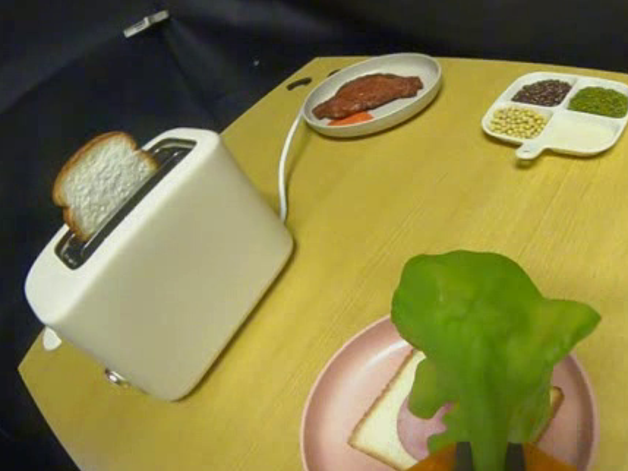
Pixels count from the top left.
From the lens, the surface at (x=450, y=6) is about 64.3 cm away.
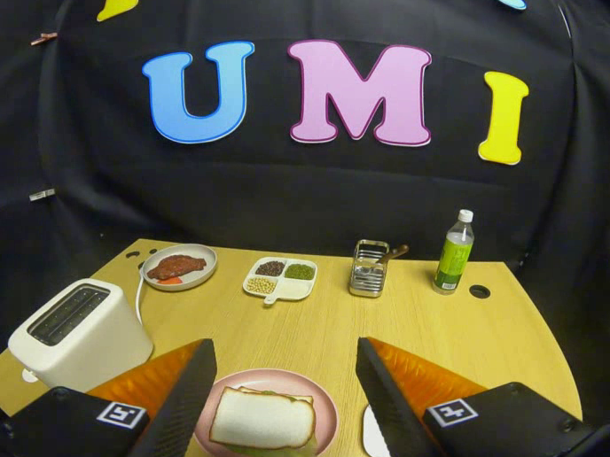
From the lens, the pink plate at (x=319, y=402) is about 34.1 cm away.
